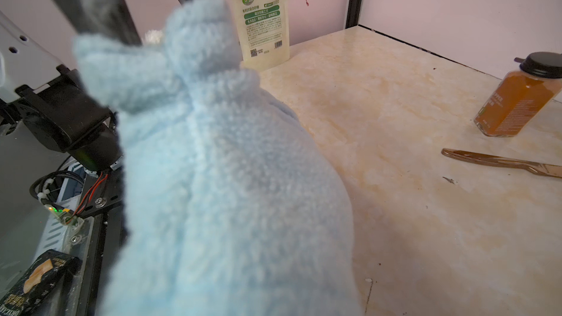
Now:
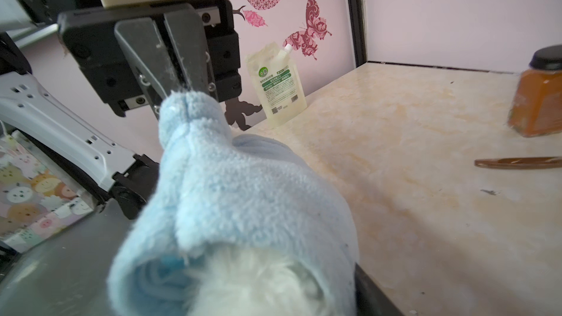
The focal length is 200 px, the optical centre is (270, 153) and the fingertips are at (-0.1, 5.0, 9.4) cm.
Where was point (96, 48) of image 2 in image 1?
out of view
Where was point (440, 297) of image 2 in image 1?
[393, 269]
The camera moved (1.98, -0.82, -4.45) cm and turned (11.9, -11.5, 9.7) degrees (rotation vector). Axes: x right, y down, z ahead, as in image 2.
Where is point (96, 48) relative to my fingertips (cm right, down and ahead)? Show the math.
Same point in image 1: out of view, so can't triangulate
Estimated depth ≈ 11.2 cm
Right of the camera ≈ -9.8 cm
Down from the camera ≈ -5.5 cm
Offset = (right, down, depth) - fingertips = (-9.8, -5.5, 11.2) - (-0.1, 5.0, 9.4) = (-9.7, -10.5, 1.8) cm
Between the fingers? no
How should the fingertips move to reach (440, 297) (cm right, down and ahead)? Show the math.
Same point in image 1: (393, 269)
Lens distortion: small
With the camera's turn undone = (393, 269) rotated by (-11.9, 11.5, -9.7) degrees = (518, 328)
Parallax in x = 518 - 440 = 78 px
Pixels from centre = 518 - 270 = 248 px
Depth = (focal length × move right - pixels from centre × move ahead) / parallax = (200 × 1.98 - 248 × (-4.45)) / 78 = (396 - (-1103.6)) / 78 = 1499.6 / 78 = 19.2 cm
Right of the camera ≈ 16.3 cm
Down from the camera ≈ 13.0 cm
Offset = (right, down, depth) - fingertips = (16.3, 13.0, 19.2) - (-0.1, 5.0, 9.4) = (16.4, 8.0, 9.8) cm
Between the fingers? no
